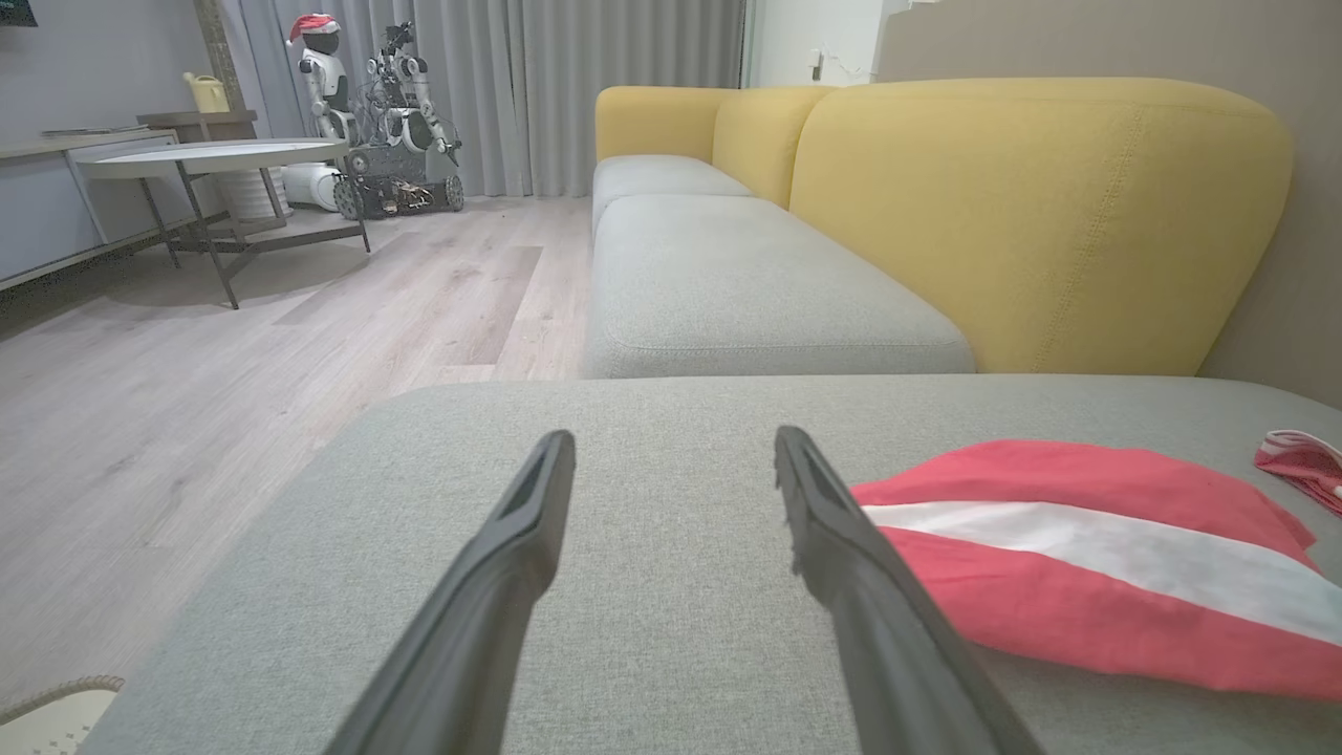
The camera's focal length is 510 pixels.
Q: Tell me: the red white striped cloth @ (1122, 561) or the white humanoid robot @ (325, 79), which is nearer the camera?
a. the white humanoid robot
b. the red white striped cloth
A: b.
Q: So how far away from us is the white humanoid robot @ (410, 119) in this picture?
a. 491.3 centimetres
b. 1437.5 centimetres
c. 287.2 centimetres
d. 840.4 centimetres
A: c.
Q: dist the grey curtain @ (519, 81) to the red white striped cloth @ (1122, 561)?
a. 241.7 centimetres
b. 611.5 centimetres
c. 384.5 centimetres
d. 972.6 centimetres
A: c.
